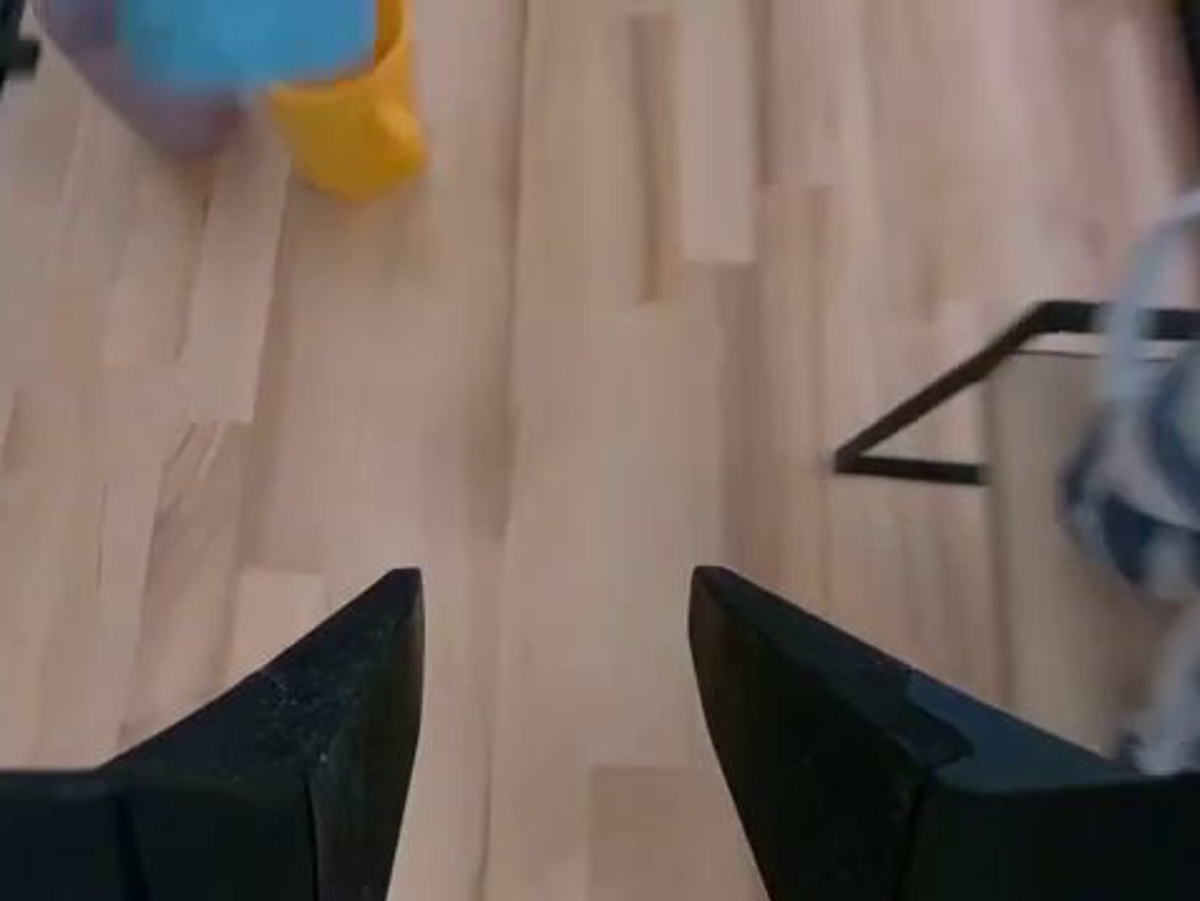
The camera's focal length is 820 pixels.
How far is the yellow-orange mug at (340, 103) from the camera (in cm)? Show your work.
Physical size ≈ 7.3 cm
Edges: (271, 111), (414, 95)
Size in pixels = √((414 − 271)² + (111 − 95)²) = 144 px
Distance = focal length × physical size ÷ size in pixels = 820 × 7.3 ÷ 144 = 41.6 cm
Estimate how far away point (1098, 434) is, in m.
0.241
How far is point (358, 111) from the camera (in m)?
0.404
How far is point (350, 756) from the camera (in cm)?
6.8
